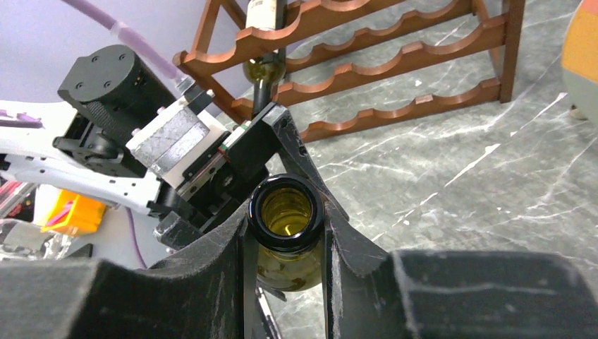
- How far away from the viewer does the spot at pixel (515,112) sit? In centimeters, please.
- 45.2 centimeters.
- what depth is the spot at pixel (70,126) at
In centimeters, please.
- 30.0 centimeters.
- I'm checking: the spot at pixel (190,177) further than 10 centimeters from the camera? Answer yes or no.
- Yes.
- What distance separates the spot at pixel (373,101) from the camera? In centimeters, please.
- 58.1 centimeters.
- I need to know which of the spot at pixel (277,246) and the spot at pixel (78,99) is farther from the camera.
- The spot at pixel (78,99).
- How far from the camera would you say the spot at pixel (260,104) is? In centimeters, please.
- 48.7 centimeters.
